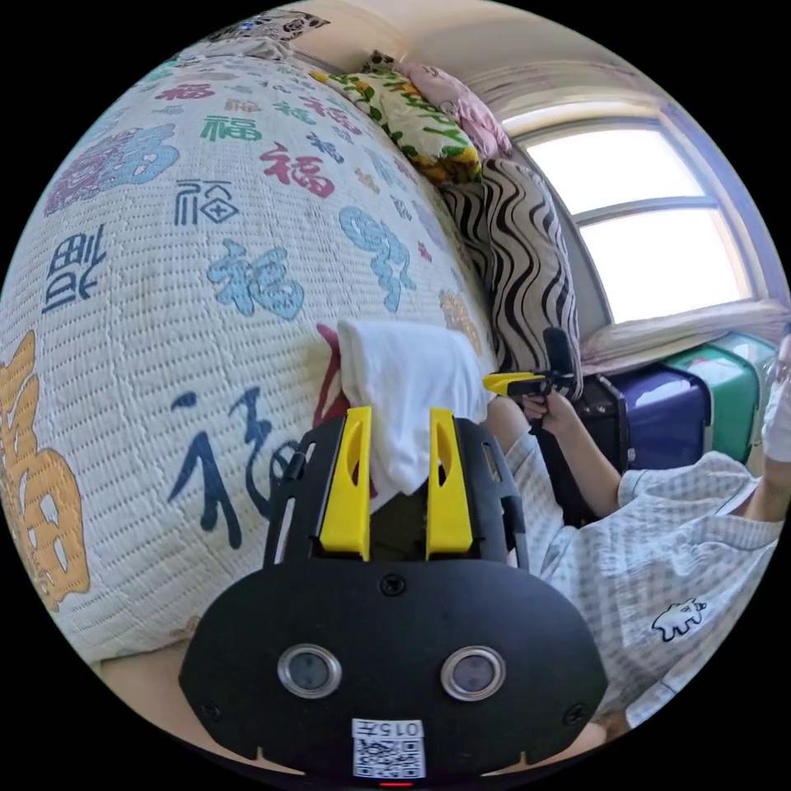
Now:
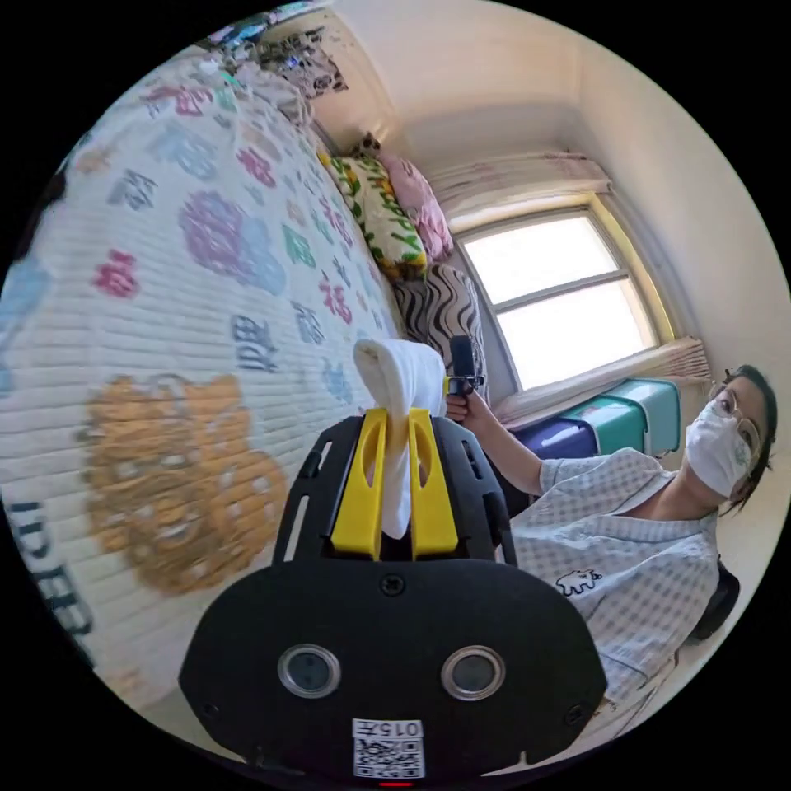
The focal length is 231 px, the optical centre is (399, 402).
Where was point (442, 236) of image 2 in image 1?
[494, 133]
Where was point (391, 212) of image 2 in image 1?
[420, 110]
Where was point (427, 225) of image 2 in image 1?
[471, 119]
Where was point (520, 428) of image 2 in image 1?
[617, 373]
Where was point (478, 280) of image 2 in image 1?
[550, 185]
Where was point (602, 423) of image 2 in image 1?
[717, 383]
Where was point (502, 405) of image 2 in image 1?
[593, 339]
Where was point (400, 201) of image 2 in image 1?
[429, 99]
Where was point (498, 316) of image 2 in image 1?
[581, 229]
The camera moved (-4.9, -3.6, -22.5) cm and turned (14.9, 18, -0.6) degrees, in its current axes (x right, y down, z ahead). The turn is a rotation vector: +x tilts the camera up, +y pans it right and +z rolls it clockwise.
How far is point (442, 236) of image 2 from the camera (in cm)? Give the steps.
In image 1: (494, 133)
Lens distortion: too large to triangulate
Depth ≈ 114.4 cm
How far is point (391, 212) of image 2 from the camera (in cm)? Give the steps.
In image 1: (420, 110)
Lens distortion: too large to triangulate
Depth ≈ 91.4 cm
